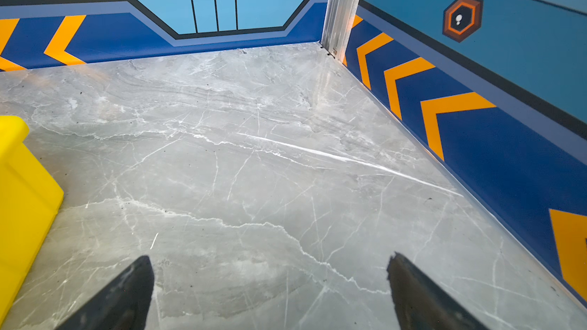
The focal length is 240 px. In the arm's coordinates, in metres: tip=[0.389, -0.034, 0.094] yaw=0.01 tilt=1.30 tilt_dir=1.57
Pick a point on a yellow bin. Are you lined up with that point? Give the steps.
Yellow bin: at (0, 193)
Where the gripper would land if lowered vertically: (263, 321)
Error right in the image ≈ -0.161 m
Error up in the image ≈ 0.049 m
Image right, in the arm's axes = (cos(yaw), sin(yaw)) = (cos(0.01), sin(0.01)) = (1.000, 0.010)
Image up, in the arm's axes = (-sin(yaw), cos(yaw)) = (-0.010, 1.000)
Move = error right × image right + error up × image up = -0.161 × (1.000, 0.010) + 0.049 × (-0.010, 1.000) = (-0.161, 0.047) m
New position = tip + move = (0.389, -0.034) + (-0.161, 0.047) = (0.228, 0.013) m
Distance to move = √((-0.161)² + 0.047²) = 0.168 m
Lined up (within 0.02 m)? 0.168 ≥ 0.02, so no
